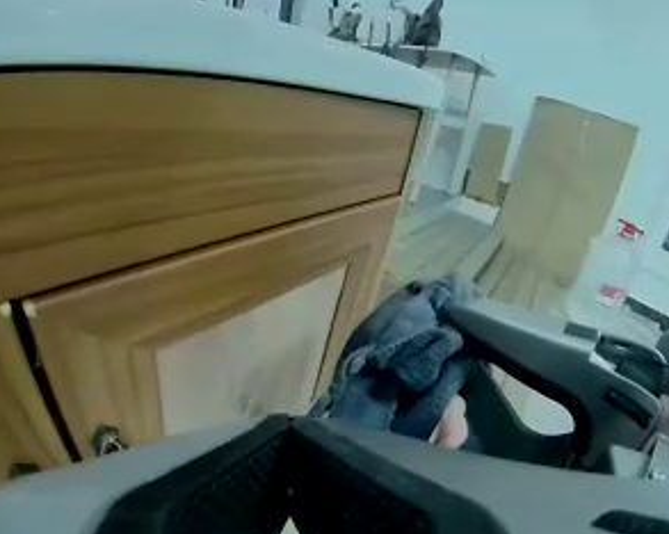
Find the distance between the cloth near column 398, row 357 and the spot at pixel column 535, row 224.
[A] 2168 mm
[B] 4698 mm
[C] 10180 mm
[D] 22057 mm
A
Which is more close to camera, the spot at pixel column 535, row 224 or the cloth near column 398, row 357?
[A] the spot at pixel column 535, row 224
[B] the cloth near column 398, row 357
B
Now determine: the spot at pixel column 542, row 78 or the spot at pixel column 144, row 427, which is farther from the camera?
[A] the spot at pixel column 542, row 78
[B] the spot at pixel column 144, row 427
A
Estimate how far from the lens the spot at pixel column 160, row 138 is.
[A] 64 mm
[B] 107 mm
B
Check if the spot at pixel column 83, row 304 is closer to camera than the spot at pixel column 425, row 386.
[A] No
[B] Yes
B
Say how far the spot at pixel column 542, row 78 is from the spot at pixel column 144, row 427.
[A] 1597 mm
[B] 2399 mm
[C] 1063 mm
B
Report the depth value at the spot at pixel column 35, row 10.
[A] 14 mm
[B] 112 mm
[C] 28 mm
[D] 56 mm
D
